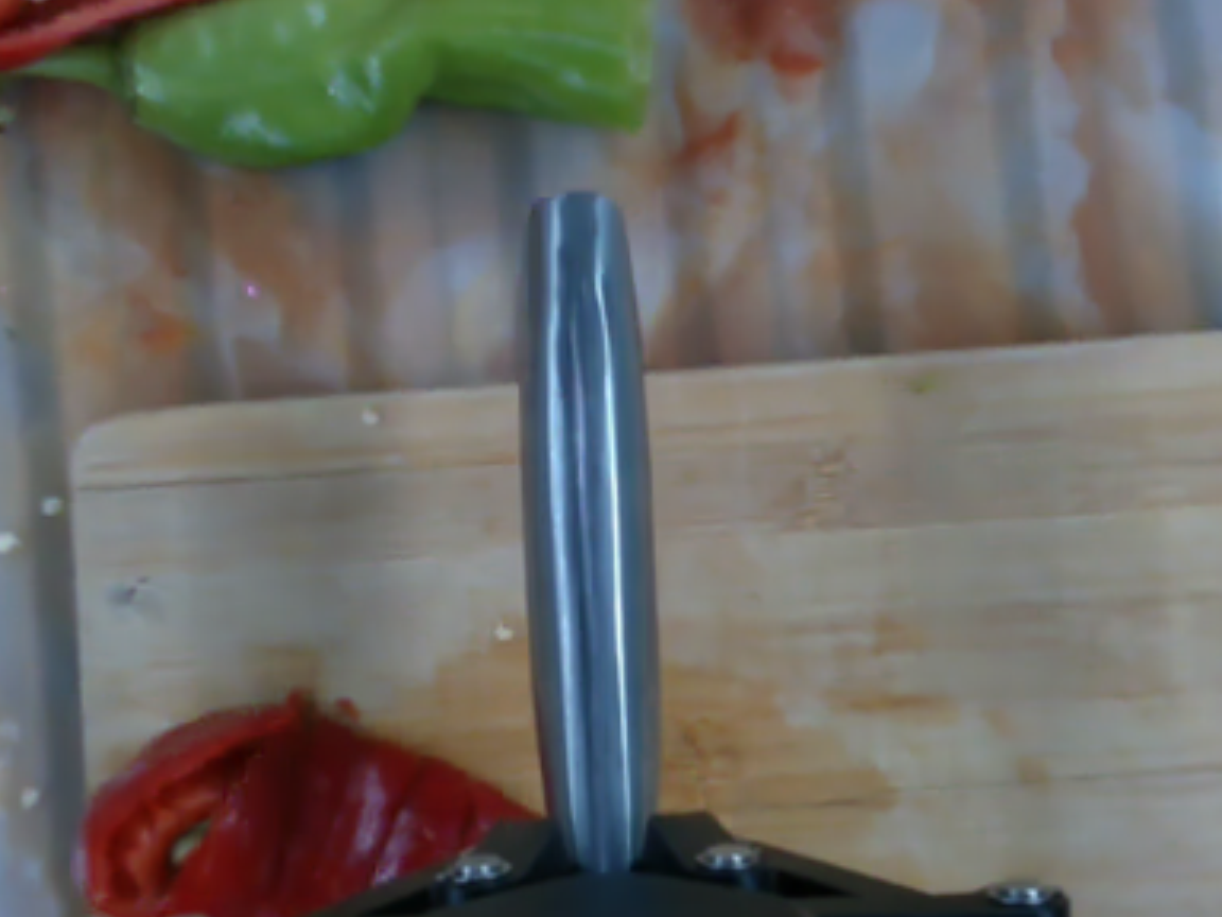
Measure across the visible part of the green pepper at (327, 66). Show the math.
Real span: about 12.5 cm
Edge pixels: (108, 90), (649, 32)
Span in the image = sqrt((649 - 108)^2 + (90 - 32)^2) = 544 px
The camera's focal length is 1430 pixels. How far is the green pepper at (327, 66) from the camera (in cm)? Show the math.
Distance from the camera = focal length * real span / span in the image = 1430 * 12.5 / 544 = 32.9 cm
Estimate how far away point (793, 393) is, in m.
0.326
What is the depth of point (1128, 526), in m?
0.320
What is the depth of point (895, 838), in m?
0.320
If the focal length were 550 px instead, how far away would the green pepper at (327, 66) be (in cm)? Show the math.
Distance from the camera = focal length * real span / span in the image = 550 * 12.5 / 544 = 12.6 cm
